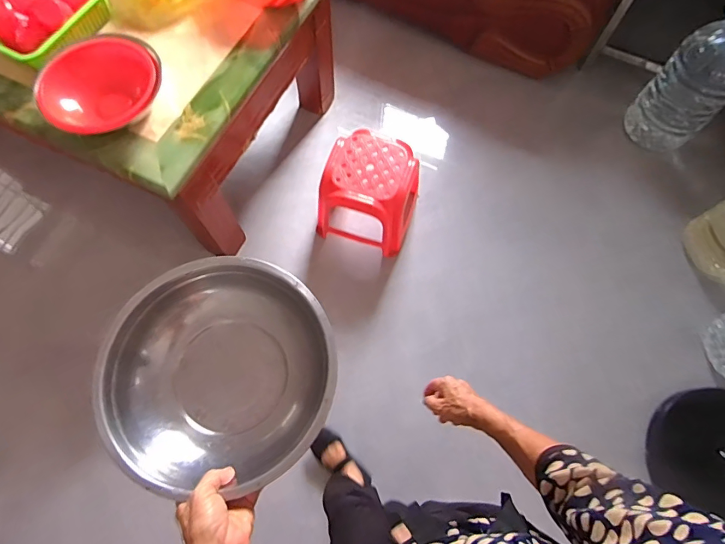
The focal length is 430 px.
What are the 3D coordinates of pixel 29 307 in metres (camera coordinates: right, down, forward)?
(-1.111, 0.118, 1.414)

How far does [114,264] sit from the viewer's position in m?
1.542

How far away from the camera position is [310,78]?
1.486 meters

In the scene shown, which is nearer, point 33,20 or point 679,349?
point 33,20

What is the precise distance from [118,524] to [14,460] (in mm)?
351

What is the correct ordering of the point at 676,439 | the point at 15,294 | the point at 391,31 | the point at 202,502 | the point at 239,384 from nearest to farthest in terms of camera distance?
the point at 202,502
the point at 239,384
the point at 676,439
the point at 15,294
the point at 391,31

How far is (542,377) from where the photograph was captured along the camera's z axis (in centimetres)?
134.0

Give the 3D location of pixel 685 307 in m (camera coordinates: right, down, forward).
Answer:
(1.038, 0.115, 1.383)

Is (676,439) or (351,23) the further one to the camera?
(351,23)

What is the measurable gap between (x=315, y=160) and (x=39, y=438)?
119.9cm

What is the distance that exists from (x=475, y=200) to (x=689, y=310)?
2.483ft

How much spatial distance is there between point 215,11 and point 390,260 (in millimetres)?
847

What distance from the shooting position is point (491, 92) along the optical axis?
1.740 metres

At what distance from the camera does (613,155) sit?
156.8 cm

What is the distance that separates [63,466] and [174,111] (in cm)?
105.9

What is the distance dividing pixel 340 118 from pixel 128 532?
1.496 meters

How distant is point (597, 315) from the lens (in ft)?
4.642

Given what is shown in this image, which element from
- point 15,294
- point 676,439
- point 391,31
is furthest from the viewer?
point 391,31

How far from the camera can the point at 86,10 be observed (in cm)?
105.3

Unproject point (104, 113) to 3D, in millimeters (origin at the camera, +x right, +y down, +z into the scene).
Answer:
(-600, -367, 988)

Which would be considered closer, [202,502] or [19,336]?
[202,502]

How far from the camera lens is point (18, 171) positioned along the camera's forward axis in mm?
1897

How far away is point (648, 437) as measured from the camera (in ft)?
4.071
